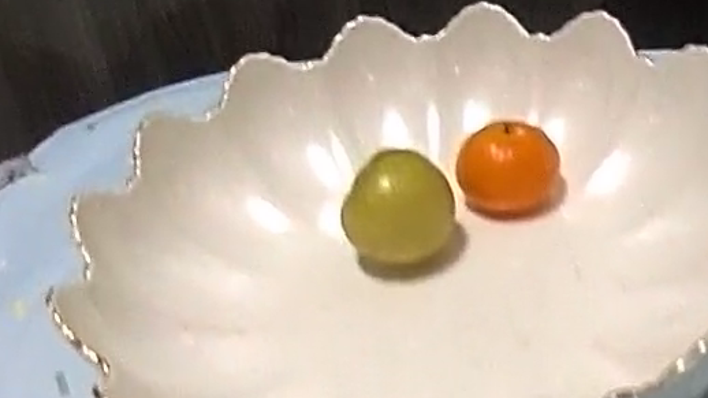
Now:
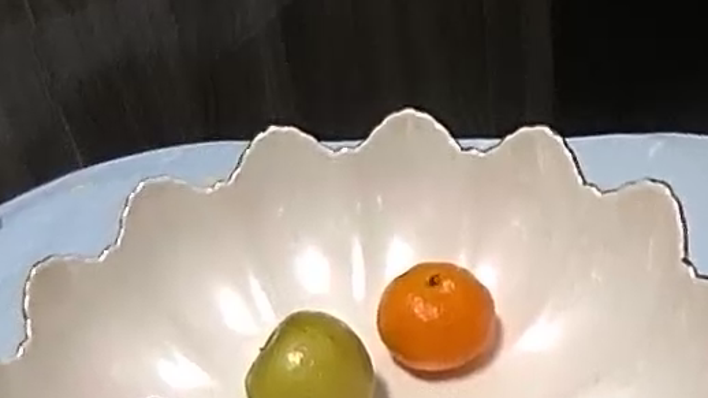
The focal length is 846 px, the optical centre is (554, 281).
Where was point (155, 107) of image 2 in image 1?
[234, 41]
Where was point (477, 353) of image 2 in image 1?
[545, 196]
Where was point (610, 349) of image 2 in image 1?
[661, 188]
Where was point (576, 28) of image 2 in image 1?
out of view
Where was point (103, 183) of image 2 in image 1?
[191, 92]
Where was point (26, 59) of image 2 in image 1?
out of view
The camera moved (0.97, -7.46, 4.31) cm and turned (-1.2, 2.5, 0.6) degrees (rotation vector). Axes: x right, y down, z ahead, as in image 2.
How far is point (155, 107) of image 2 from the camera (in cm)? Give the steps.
In image 1: (234, 41)
Lens distortion: too large to triangulate
Depth by eye ≈ 57.0 cm
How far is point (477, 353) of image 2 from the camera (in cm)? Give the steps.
In image 1: (545, 196)
Lens distortion: small
Corrected for the turn = (545, 196) rotated by (1.2, -2.5, -0.6) degrees = (507, 178)
Disparity in y = 178 - 353 = -175 px
Pixels from centre = 178 - 281 = -103 px
Depth = (focal length × move down - pixels from centre × move ahead) / disparity = (846 × (-7.46) - (-103) × 4.31) / (-175) = (-6311.16 - (-443.93)) / (-175) = -5867.23 / (-175) = 33.5 cm
